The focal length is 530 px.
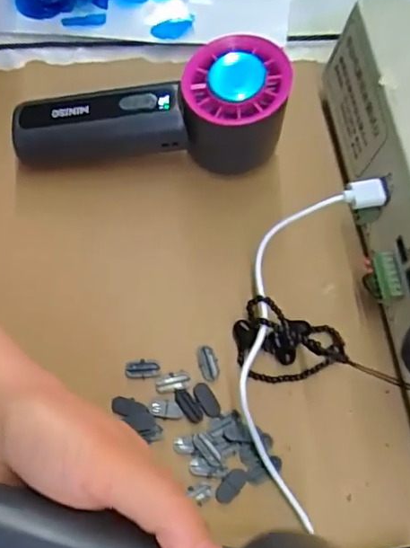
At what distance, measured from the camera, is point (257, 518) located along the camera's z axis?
173 millimetres

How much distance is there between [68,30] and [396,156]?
9.06 inches

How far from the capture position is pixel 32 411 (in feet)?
0.579

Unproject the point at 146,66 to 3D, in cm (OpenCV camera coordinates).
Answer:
(-4.3, -13.6, 37.4)

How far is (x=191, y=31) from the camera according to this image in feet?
1.242

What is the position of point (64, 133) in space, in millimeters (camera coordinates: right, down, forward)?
(-84, -80, 311)

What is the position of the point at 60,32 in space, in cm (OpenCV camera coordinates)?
(-10.2, -16.2, 37.4)

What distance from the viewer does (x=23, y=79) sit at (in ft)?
1.168

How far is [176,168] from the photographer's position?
1.108 feet

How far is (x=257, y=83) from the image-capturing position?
303 millimetres

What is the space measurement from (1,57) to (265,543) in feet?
1.131

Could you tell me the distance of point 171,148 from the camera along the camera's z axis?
1.067 feet

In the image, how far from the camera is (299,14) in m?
0.410

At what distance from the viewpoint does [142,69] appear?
14.71 inches
